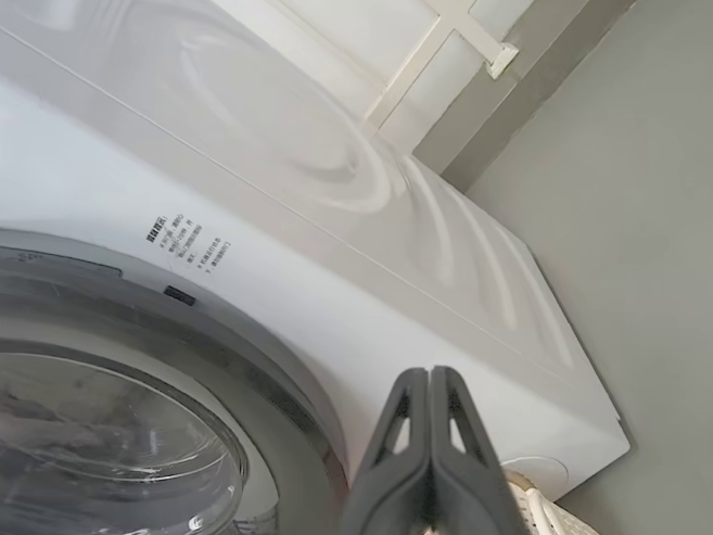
[request] What depth would a depth sensor at the camera report for the point at column 571, row 42?
A) 985 mm
B) 2098 mm
[reply] A) 985 mm
[request] How far away does the point at column 649, row 480 sit from the point where this was shot?
A) 478 mm
B) 798 mm
[reply] A) 478 mm
[request] Between the point at column 634, row 252 and the point at column 100, row 153, which is at greater depth?
A) the point at column 100, row 153
B) the point at column 634, row 252
[reply] B) the point at column 634, row 252
[request] Compute the norm of the vector from the point at column 504, row 141 to the point at column 533, row 74.
A) 38 mm
B) 138 mm
C) 261 mm
D) 73 mm
[reply] B) 138 mm
